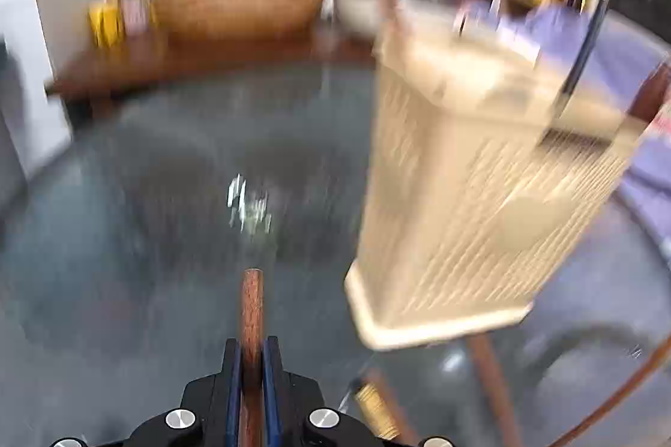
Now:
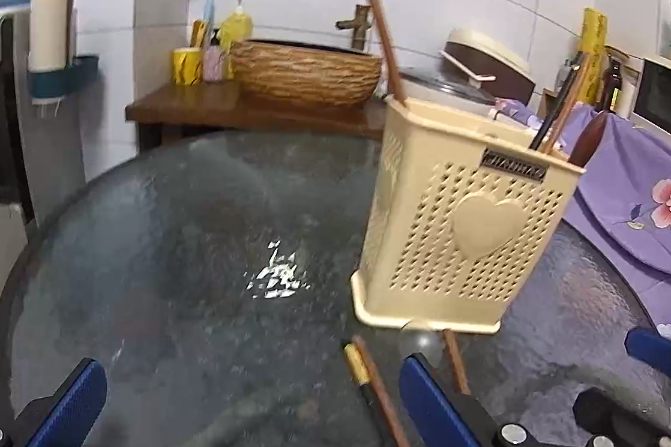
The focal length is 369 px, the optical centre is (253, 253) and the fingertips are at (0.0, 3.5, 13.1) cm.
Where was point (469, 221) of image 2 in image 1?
[514, 218]
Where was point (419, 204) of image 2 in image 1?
[450, 209]
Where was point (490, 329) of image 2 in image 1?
[518, 315]
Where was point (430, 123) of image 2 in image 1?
[469, 111]
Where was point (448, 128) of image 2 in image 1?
[492, 116]
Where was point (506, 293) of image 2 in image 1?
[541, 278]
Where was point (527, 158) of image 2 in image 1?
[590, 136]
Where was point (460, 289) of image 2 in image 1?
[491, 287]
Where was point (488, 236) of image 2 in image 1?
[533, 231]
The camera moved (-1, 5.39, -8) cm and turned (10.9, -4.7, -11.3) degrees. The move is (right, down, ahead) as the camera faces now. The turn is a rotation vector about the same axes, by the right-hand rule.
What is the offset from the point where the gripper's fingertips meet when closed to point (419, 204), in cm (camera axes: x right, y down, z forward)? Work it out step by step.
Same point in image 1: (450, 209)
Lens distortion: large, but it has little effect on this depth
With the camera's turn undone = (450, 209) rotated by (-10.9, 4.7, 11.3) degrees = (490, 323)
Disparity in y = 323 - 204 = 119 px
Pixels from centre = 323 - 253 = 70 px
Depth = (focal length * move down - pixels from centre * move ahead) / disparity = (369 * 5.39 - 70 * (-8)) / 119 = (1988.91 - (-560)) / 119 = 2548.91 / 119 = 21.4 cm
Right of the camera ~ 10.4 cm
Down from the camera ~ -3.0 cm
From the fingertips = (right, down, depth) - fingertips = (10.4, -3.0, 21.4) - (0.0, 3.5, 13.1) = (10.4, -6.5, 8.3) cm
Is that point where the fingertips would close? no
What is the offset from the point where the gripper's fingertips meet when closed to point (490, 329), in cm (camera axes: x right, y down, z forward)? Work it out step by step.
Same point in image 1: (518, 315)
Lens distortion: too large to triangulate
Estimated depth ~ 26.0 cm
Right of the camera ~ 19.9 cm
Down from the camera ~ 6.4 cm
From the fingertips = (right, down, depth) - fingertips = (19.9, 6.4, 26.0) - (0.0, 3.5, 13.1) = (19.9, 2.9, 12.9) cm
Is that point where the fingertips would close? no
